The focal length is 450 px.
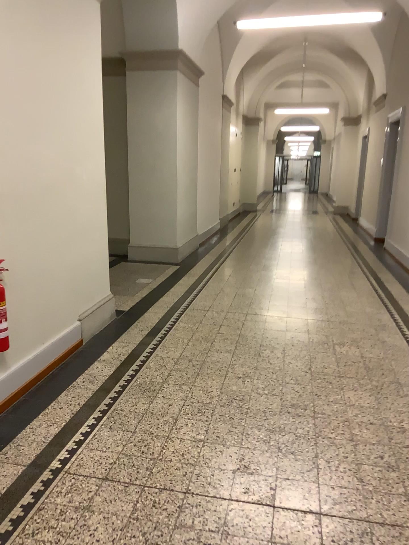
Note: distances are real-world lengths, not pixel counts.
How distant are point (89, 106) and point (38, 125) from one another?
0.78m

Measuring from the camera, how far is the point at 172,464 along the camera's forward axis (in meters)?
2.27

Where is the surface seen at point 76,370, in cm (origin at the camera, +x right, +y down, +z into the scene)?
(-91, 75, 327)

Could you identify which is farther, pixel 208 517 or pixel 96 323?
pixel 96 323

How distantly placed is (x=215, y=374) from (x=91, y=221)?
1697 millimetres

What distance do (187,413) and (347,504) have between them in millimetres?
1049

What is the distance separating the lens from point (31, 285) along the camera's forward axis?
3.02 metres

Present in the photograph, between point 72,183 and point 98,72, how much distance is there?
0.99 metres

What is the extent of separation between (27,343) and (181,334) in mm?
1403

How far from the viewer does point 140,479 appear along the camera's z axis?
217 centimetres

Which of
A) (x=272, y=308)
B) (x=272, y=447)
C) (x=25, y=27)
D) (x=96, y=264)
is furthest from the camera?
(x=272, y=308)

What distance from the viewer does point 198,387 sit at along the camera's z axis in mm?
3070

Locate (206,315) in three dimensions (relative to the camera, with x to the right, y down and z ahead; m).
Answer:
(0.03, 0.48, 4.50)

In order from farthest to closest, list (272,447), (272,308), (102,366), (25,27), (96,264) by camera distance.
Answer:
(272,308), (96,264), (102,366), (25,27), (272,447)

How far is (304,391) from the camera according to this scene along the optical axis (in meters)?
3.03

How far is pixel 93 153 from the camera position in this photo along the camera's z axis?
3.80 m

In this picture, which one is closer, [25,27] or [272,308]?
[25,27]

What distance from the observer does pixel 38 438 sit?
97.0 inches

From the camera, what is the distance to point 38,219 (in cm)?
306

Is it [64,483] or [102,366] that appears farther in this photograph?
[102,366]

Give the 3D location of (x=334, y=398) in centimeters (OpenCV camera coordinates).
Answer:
(85, 86, 295)

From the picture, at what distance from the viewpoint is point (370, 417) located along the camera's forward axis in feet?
8.96

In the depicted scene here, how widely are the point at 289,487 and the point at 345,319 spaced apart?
2.56m
